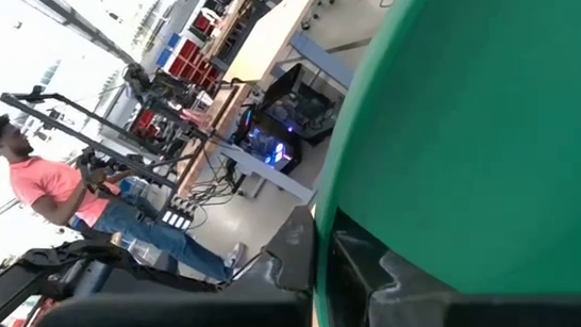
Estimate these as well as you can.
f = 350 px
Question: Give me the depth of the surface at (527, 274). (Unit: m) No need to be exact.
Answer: Approximately 0.13 meters.

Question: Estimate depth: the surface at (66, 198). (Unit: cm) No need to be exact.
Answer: 211 centimeters from the camera.

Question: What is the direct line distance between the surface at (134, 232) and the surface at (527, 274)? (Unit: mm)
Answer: It comes to 2311 millimeters.

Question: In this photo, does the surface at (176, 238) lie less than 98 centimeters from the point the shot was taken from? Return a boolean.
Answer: false

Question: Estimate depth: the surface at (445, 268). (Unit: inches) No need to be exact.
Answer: The depth is 5 inches.

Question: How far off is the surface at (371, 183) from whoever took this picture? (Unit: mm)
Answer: That's 111 millimeters.

